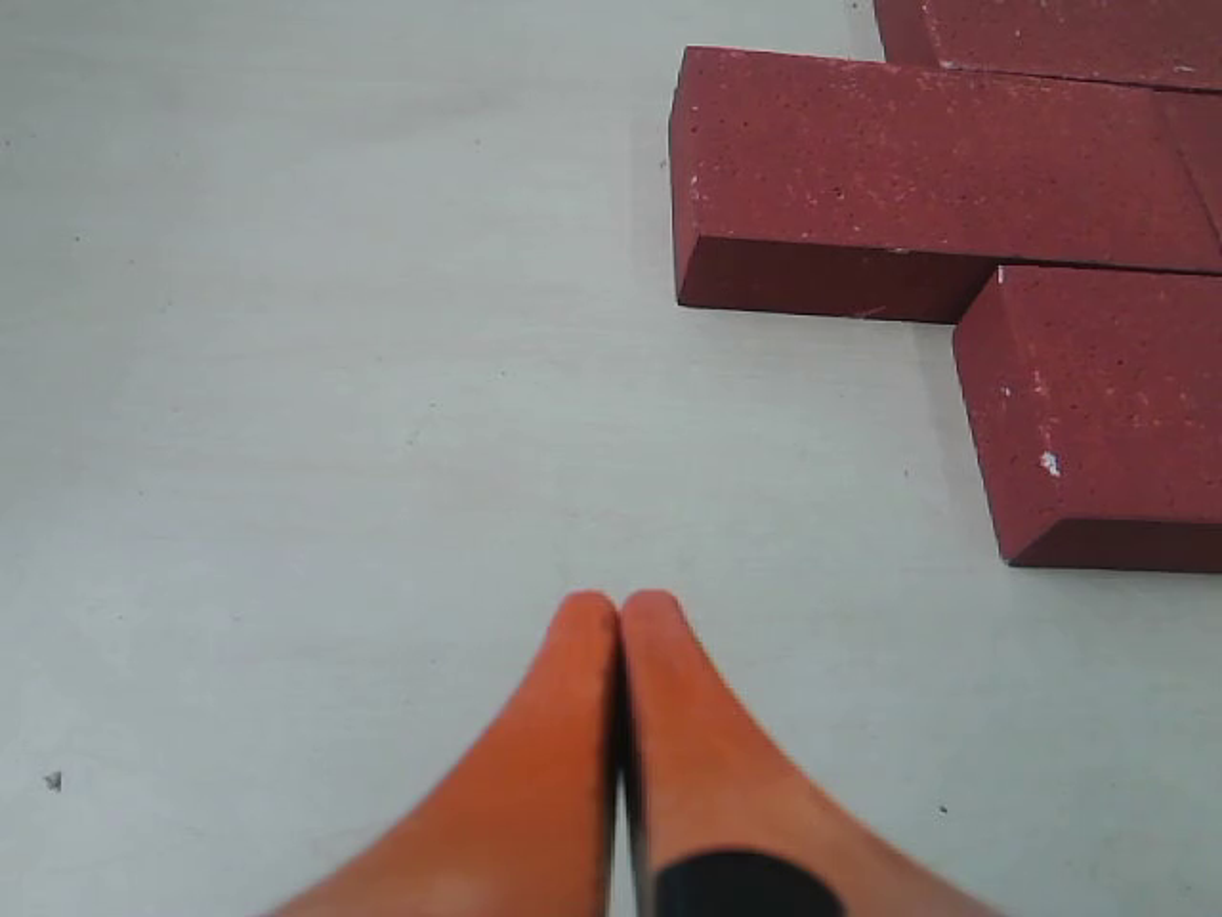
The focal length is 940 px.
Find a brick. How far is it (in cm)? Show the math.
Pixel: (1089, 367)
Edges: (1088, 272), (1088, 566)
Size in the image = 566 - 272 = 294 px
Actual size ≈ 12.4 cm
Distance from the camera = focal length * actual size / size in the image = 940 * 12.4 / 294 = 39.6 cm
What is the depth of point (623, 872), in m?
0.104
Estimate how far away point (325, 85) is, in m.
0.479
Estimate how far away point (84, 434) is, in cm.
36.7
